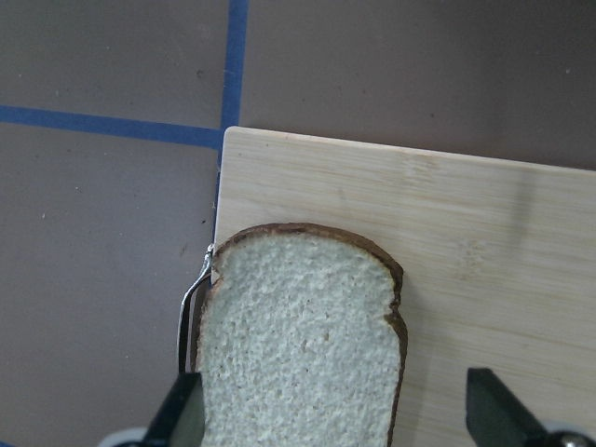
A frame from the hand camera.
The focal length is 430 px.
**In the left-right direction, how far is the bread from the fingers? (Unit: mm) Number only. Positive means right.**
-11

**Still short of the bread after the jaws advance 30 mm straight ahead? Yes or no?**
Yes.

